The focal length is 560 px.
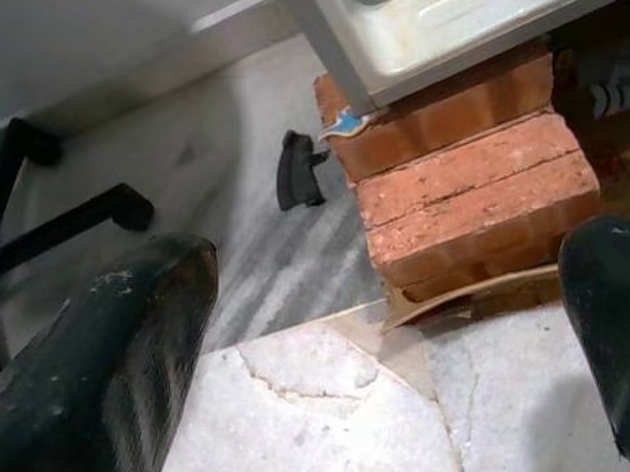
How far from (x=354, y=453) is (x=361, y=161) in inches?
12.09

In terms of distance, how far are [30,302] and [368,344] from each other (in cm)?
55.7

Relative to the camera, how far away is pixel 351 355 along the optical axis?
63.6cm

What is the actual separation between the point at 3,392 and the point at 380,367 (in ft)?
1.886

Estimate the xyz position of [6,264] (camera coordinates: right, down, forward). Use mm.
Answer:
(-464, 43, 872)

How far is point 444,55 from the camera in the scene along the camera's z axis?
0.421m

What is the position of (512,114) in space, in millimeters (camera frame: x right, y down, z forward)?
(179, -110, 495)

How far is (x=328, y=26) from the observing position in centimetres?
38.0

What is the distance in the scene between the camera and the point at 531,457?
49.9cm

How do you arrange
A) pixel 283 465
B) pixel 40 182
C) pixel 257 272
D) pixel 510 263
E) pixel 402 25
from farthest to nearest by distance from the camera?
pixel 40 182
pixel 257 272
pixel 283 465
pixel 510 263
pixel 402 25

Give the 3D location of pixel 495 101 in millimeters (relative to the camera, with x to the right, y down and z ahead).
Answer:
(159, -118, 477)

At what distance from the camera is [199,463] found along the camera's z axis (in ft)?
2.138

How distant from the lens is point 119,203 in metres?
0.815

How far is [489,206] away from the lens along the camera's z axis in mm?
477

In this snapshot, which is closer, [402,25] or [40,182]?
[402,25]

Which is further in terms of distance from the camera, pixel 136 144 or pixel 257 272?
pixel 136 144

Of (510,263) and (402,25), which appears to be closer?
(402,25)

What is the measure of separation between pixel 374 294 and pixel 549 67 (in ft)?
1.052

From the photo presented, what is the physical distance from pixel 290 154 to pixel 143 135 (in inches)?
11.78

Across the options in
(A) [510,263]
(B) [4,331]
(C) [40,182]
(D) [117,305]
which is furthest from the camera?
(C) [40,182]

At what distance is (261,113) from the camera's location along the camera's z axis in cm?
87.4

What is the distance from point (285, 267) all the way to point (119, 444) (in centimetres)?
66.9

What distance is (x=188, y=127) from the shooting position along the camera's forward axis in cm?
92.2
